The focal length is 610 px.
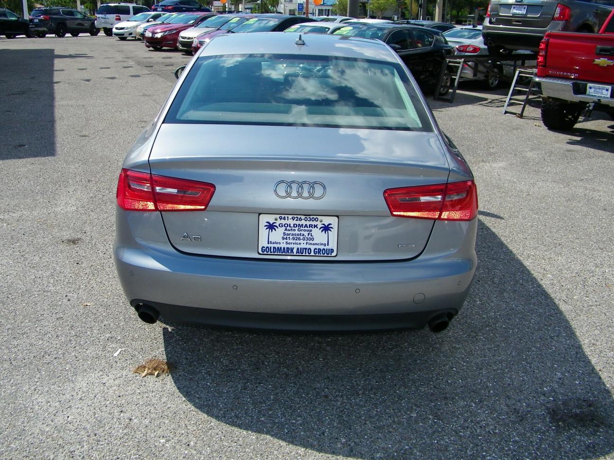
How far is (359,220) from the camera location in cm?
282

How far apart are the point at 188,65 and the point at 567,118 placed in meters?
8.13

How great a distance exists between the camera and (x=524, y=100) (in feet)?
41.8

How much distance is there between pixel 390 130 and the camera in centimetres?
326

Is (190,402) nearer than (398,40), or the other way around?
(190,402)

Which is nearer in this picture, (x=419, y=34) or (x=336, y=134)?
(x=336, y=134)

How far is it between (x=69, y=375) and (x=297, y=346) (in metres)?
1.27

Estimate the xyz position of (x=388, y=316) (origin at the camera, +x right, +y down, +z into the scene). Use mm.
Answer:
(393, 414, 2919)

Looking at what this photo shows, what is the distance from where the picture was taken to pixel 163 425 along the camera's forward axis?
9.38 ft

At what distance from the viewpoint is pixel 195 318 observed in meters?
2.94

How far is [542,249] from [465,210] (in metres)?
2.50

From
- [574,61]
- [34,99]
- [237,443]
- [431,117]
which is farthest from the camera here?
[34,99]

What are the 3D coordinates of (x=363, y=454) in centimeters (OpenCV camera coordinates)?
(25, 100, 272)

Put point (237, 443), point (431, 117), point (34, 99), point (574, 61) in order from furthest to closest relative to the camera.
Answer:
point (34, 99) → point (574, 61) → point (431, 117) → point (237, 443)

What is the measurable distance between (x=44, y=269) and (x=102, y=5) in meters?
42.0

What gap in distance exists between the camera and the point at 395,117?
347 cm

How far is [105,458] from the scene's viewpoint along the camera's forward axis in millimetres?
2635

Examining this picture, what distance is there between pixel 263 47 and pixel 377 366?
215 centimetres

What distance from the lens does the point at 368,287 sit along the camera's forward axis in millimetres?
2815

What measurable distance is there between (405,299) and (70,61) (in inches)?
764

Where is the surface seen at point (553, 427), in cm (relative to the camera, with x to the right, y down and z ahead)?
(118, 95, 294)

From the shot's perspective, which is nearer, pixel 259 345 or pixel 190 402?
pixel 190 402

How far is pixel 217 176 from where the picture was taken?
9.18 feet
